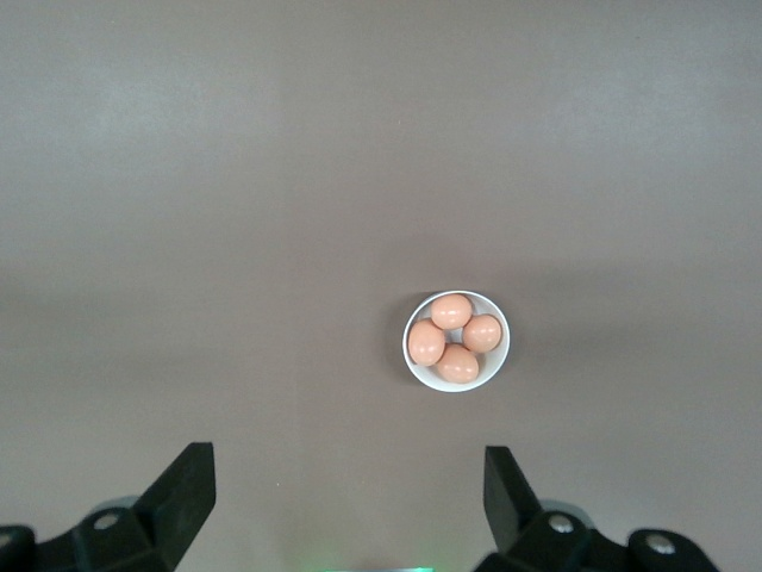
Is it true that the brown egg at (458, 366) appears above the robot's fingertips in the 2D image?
Yes.
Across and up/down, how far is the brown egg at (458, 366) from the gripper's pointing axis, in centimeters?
Move the gripper 9.6cm to the right and 6.6cm down.
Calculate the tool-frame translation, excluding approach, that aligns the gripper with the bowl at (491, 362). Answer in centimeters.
Aligning the claw with the bowl at (491, 362) in the end effector's frame takes 13.5cm to the right and 6.6cm down.
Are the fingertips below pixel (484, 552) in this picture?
No.
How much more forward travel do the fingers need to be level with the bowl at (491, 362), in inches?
13.8in or so.
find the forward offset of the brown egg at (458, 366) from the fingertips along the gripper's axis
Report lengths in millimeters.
Approximately 336mm.
